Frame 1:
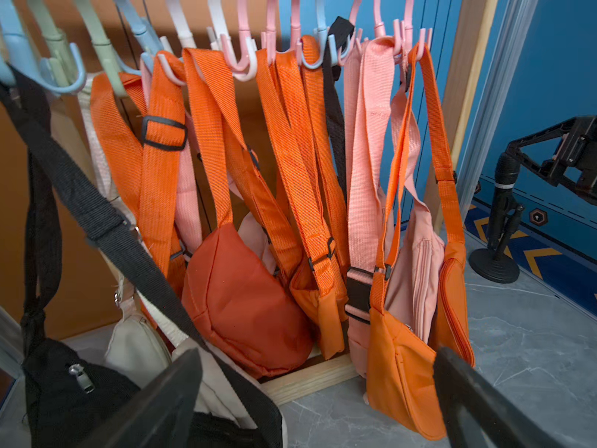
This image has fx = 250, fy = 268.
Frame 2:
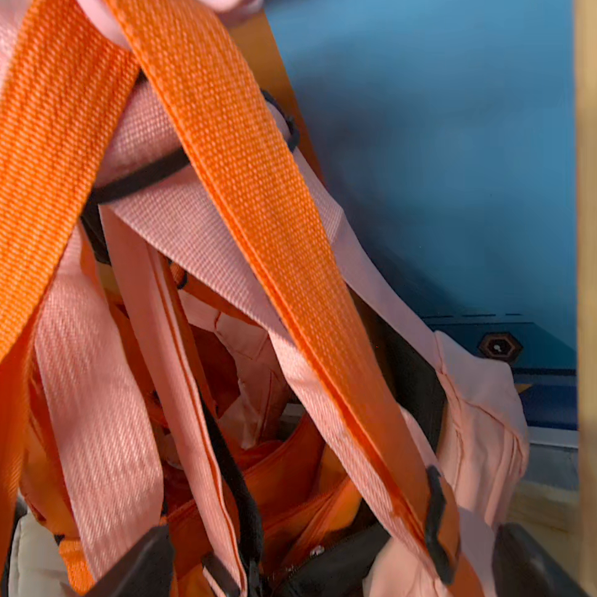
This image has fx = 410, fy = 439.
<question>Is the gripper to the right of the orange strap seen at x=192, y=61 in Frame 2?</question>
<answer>Yes</answer>
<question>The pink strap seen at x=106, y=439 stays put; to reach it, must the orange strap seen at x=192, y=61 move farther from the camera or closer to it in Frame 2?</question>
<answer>Farther</answer>
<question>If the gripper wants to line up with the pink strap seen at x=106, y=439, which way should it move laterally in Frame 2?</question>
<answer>Left</answer>
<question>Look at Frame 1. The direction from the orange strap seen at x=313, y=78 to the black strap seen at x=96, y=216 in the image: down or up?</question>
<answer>Down</answer>
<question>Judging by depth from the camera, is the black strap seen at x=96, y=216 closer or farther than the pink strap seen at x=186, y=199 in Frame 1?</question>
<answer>Closer</answer>
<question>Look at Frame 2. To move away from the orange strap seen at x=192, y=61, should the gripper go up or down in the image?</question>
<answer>Down</answer>
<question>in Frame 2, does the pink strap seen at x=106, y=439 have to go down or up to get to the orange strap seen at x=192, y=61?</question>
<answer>Up</answer>
